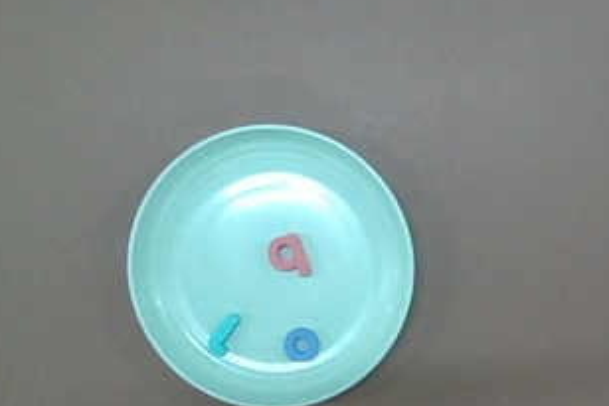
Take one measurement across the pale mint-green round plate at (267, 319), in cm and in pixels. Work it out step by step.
Actual size ≈ 19.7 cm
Edges: (129, 267), (414, 267)
Size in the image = 414 - 129 = 285 px
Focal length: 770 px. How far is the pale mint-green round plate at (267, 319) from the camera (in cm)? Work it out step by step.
Distance from the camera = focal length · actual size / size in the image = 770 · 19.7 / 285 = 53.2 cm
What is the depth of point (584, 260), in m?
0.563
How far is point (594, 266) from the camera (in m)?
0.564
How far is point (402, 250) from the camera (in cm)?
53.7
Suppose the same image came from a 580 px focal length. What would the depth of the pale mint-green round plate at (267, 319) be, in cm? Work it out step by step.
Distance from the camera = focal length · actual size / size in the image = 580 · 19.7 / 285 = 40.1 cm
